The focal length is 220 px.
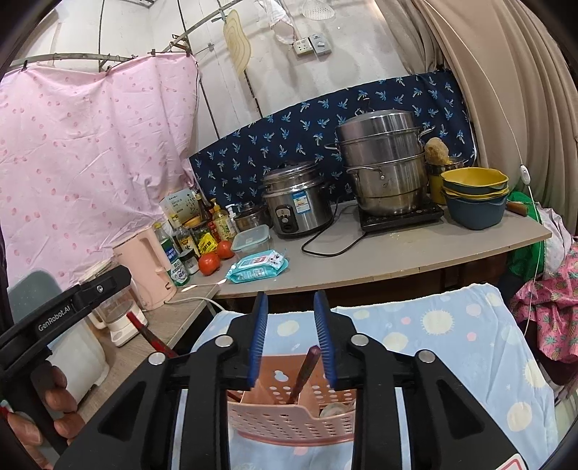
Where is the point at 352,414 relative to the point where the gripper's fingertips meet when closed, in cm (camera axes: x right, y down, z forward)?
(6.1, 13.6, 4.2)

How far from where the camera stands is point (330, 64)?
845mm

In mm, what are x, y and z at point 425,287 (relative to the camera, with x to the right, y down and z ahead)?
(404, 133, 578)

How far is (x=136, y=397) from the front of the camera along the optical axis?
0.156ft

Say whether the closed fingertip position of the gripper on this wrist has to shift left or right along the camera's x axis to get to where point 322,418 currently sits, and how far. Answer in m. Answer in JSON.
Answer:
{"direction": "right", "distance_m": 0.031}

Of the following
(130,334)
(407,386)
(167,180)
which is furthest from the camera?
(167,180)

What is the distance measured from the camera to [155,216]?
3.074 ft

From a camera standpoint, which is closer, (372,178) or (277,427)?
(277,427)

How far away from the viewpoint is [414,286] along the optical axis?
567mm

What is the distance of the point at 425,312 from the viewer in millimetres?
366

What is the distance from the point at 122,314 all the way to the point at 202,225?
0.586 metres

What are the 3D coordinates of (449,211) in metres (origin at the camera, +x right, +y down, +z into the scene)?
(0.510, -0.101, 0.581)

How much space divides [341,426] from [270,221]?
3.137 feet

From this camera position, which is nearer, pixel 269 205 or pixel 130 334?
pixel 130 334

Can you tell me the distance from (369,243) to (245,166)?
2.486ft

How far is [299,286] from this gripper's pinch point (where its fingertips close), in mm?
440

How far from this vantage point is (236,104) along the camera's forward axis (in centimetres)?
104.0

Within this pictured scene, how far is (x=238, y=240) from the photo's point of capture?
0.858 meters

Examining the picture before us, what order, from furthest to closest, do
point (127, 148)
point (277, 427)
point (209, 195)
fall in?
point (209, 195) > point (127, 148) > point (277, 427)

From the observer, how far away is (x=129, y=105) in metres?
0.712

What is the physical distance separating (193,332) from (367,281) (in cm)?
49.1

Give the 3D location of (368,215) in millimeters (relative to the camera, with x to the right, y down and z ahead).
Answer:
(262, -94, 723)

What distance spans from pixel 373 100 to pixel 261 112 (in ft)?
1.907

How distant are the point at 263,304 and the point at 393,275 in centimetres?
45.6

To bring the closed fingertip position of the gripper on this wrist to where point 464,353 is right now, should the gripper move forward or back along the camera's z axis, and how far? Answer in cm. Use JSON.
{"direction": "forward", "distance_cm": 11.8}

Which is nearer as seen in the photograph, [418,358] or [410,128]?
[418,358]

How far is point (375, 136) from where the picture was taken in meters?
0.553
